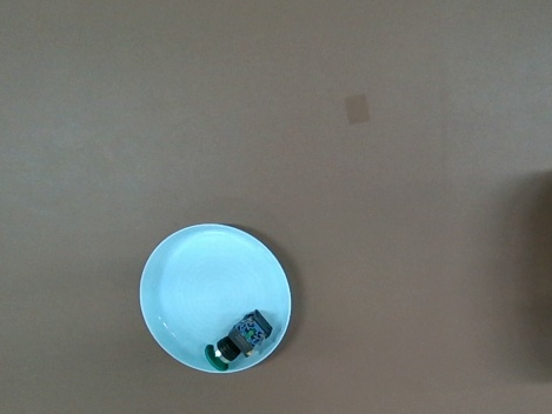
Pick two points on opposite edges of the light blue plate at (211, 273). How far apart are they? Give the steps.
Real size ≈ 18.5 cm
Edges: (140, 298), (290, 298)
Size in pixels = 290 − 140 = 150 px
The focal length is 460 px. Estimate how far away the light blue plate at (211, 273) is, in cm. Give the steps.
Depth = focal length × real size / size in pixels = 460 × 18.5 / 150 = 56.7 cm
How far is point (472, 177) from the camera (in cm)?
51.8
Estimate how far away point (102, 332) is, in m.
0.59
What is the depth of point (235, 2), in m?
0.50
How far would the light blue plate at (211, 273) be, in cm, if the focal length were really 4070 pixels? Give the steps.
Depth = focal length × real size / size in pixels = 4070 × 18.5 / 150 = 502.0 cm
